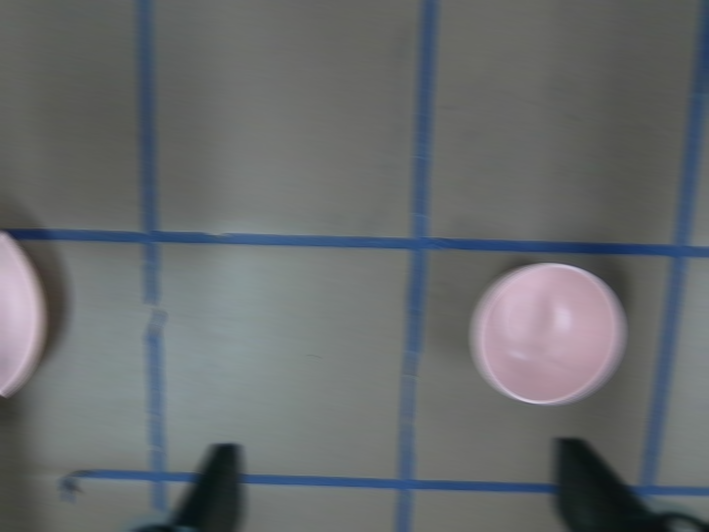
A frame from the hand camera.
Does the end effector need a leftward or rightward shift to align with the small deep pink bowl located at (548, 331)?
Right.
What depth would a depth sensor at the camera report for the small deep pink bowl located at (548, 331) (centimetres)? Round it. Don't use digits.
Forty-seven centimetres.
